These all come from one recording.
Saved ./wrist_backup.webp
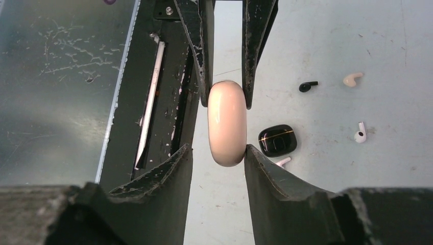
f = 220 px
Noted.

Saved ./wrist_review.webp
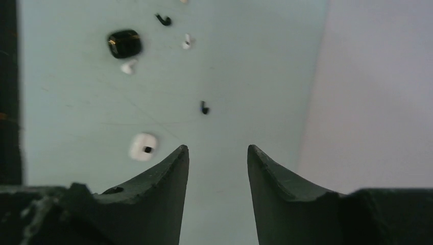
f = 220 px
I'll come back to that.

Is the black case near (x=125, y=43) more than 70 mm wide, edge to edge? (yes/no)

No

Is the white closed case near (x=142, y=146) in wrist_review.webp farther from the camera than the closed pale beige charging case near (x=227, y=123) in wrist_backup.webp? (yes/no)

Yes

